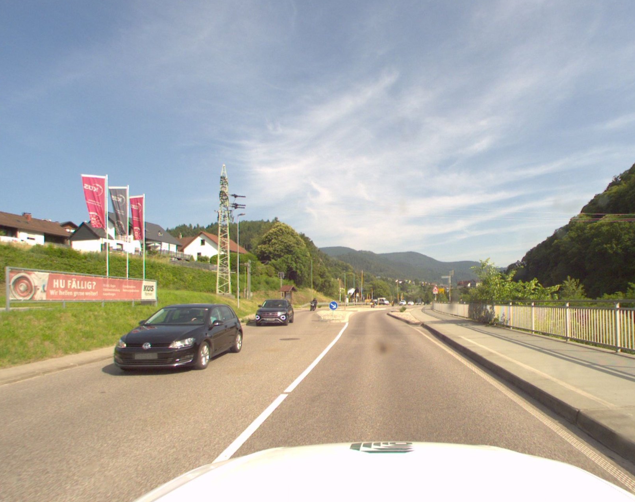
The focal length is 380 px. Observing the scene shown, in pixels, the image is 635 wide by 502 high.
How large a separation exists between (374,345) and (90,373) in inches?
292

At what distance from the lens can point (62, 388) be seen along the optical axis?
24.1ft

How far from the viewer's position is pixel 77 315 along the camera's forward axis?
13685mm

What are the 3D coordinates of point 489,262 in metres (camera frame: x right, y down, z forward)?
(8.79, 0.51, 18.28)

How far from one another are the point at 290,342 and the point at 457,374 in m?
7.64

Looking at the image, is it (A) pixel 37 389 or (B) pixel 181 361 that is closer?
(A) pixel 37 389

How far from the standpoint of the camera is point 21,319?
37.9 feet

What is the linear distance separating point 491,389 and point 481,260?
14.1m

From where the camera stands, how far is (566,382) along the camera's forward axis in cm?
511

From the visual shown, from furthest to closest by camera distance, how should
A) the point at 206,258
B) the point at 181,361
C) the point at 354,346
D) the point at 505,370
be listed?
the point at 206,258, the point at 354,346, the point at 181,361, the point at 505,370

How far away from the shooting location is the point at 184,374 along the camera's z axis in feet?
26.6

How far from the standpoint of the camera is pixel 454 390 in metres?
5.68

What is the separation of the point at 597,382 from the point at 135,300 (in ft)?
59.0

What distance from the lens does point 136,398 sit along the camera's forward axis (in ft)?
20.4

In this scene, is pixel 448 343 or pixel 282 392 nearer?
pixel 282 392

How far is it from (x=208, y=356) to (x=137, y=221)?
80.3 ft

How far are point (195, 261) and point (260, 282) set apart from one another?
14372mm

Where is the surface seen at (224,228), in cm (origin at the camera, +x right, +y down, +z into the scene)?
(-903, -210, 4149)

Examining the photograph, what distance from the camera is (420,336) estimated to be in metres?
14.9

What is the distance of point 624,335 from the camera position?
7348 millimetres

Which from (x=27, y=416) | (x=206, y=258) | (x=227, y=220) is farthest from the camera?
(x=206, y=258)

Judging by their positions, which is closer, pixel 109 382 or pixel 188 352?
pixel 109 382

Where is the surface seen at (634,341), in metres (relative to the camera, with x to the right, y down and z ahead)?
(6.69, 1.83, 6.95)
